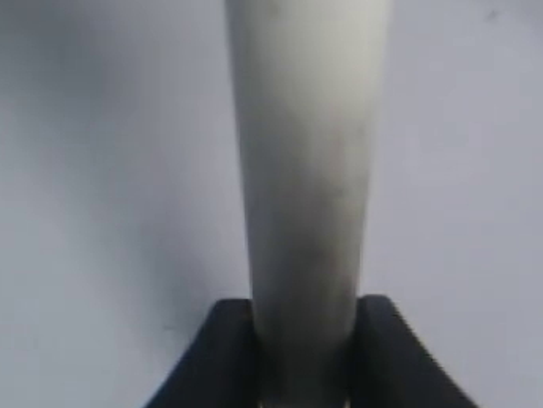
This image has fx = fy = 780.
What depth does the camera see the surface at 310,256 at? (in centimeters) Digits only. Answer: 9
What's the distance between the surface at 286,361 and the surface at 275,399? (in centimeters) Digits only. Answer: 1
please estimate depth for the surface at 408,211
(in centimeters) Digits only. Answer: 16
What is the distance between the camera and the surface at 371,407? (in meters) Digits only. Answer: 0.09
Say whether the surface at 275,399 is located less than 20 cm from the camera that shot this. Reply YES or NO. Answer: YES
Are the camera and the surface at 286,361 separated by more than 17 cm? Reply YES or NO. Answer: NO
